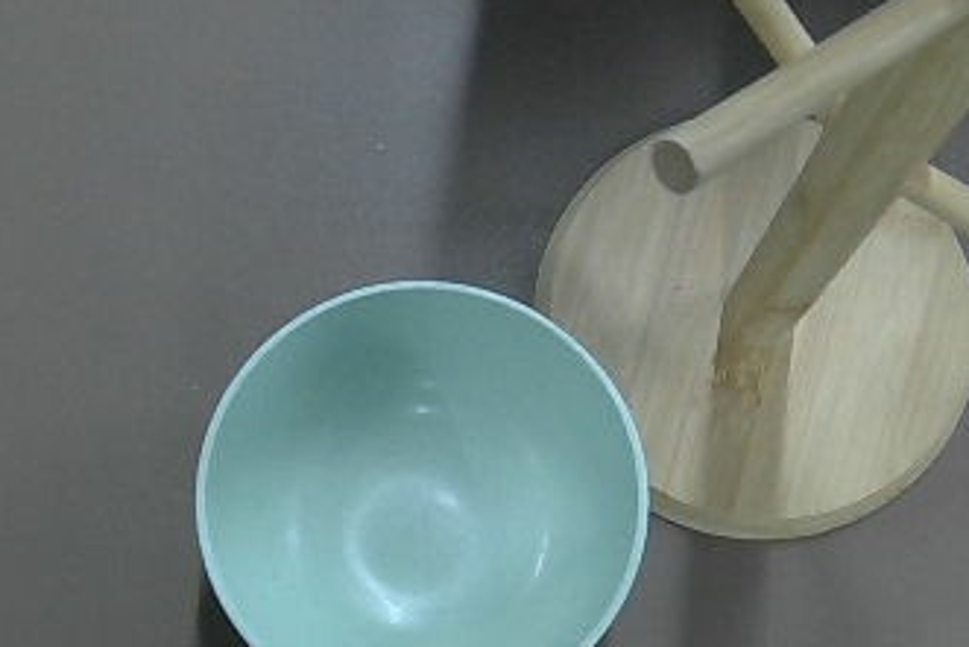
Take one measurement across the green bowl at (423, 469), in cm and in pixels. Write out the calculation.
Physical size ≈ 13.4 cm
Edges: (221, 401), (621, 602)
Size in pixels = √((621 - 221)² + (602 - 401)²) = 448 px
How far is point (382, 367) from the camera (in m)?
0.44
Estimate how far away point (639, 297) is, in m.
0.46
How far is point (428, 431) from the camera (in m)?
0.45
